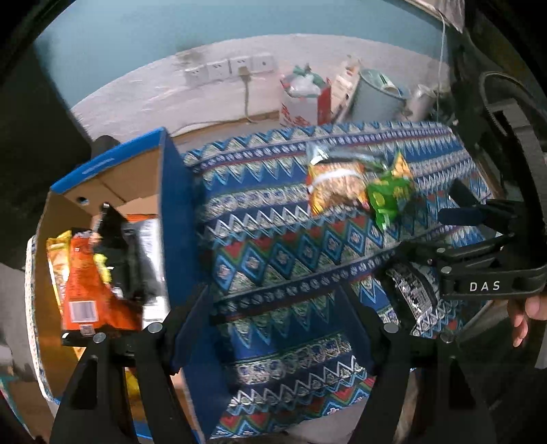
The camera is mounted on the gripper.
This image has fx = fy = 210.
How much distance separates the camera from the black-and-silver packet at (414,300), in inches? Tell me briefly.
About 7.8 in.
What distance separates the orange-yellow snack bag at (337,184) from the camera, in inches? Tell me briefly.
9.8 in from the camera.
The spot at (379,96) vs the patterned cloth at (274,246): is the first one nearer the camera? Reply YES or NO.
NO
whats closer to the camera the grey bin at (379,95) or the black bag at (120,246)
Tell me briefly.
Should be the black bag.
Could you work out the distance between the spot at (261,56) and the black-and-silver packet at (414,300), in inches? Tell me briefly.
33.3 in
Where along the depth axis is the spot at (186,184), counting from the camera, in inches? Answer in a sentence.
Its depth is about 9.7 in.
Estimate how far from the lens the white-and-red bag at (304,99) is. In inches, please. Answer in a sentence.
It's 23.0 in away.
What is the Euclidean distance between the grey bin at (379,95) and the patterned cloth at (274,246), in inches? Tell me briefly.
Estimated: 30.2 in.
